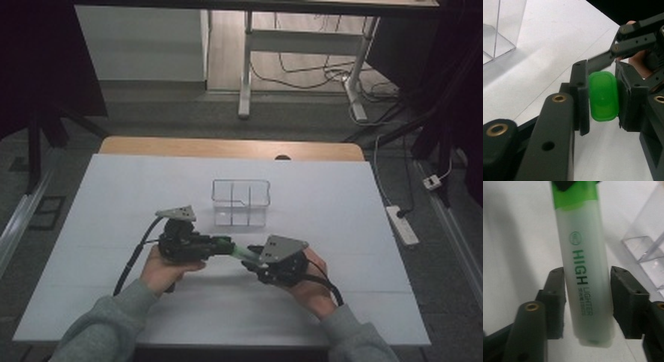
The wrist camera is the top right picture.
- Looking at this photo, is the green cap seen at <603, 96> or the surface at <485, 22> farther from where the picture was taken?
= surface at <485, 22>
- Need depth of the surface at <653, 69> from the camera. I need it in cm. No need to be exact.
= 19
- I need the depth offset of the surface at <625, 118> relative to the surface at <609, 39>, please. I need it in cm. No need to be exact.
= -29
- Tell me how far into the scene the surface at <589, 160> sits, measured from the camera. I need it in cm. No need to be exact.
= 18
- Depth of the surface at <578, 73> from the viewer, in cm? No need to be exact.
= 10
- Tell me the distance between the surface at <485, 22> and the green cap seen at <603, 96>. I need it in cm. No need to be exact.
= 14
